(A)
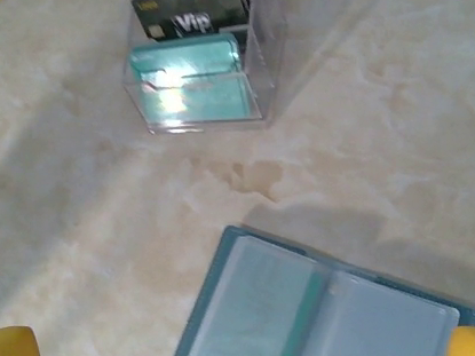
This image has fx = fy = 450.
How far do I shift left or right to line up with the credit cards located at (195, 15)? left 3.2 cm
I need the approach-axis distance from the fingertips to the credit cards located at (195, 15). 27.3 cm
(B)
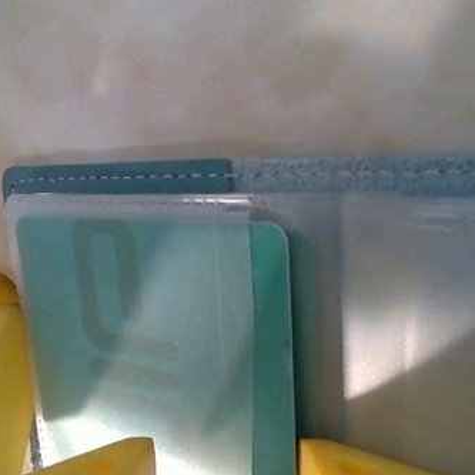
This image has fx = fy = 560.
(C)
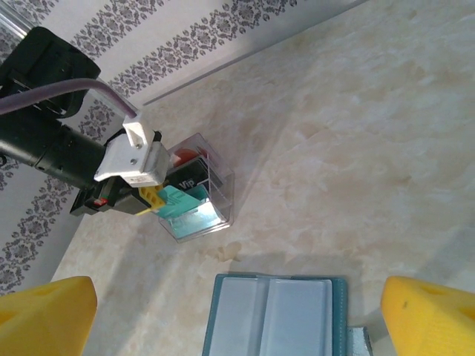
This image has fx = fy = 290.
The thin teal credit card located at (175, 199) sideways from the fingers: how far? left 8.5 cm
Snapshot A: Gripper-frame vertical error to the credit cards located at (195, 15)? up 3.8 cm
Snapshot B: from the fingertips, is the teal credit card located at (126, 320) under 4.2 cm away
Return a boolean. true
